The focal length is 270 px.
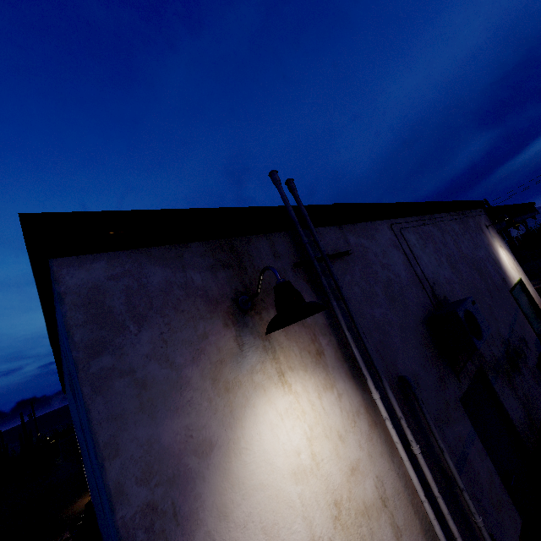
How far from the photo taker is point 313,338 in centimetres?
248

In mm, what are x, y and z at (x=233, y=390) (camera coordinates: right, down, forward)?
(-257, 841, 1888)

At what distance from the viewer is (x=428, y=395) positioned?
3.12m

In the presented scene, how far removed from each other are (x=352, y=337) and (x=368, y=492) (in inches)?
47.6

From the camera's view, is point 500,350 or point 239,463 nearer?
point 239,463

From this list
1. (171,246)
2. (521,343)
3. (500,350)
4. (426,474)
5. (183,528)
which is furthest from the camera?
(521,343)

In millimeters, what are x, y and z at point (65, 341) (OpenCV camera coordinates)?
(-1415, 493, 1867)

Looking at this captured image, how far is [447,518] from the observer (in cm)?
238

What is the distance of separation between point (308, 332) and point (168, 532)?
5.25ft

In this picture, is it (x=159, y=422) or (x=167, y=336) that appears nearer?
(x=159, y=422)

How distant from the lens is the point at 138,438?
4.89 feet

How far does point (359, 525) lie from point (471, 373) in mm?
2936

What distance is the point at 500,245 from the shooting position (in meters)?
7.95

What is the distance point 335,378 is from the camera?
2.44 metres

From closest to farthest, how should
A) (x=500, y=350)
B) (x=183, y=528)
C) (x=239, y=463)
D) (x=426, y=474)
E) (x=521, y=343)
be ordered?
(x=183, y=528), (x=239, y=463), (x=426, y=474), (x=500, y=350), (x=521, y=343)

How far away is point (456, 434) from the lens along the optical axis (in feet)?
10.2

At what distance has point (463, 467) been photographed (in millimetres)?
2949

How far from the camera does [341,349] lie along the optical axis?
8.64ft

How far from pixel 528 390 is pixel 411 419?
3755 mm

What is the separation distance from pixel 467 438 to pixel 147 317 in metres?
3.82

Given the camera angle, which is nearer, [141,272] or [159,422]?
[159,422]

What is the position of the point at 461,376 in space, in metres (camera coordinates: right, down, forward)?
(2.62, 1.45, 3.70)

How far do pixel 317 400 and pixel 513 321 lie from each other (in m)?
6.04
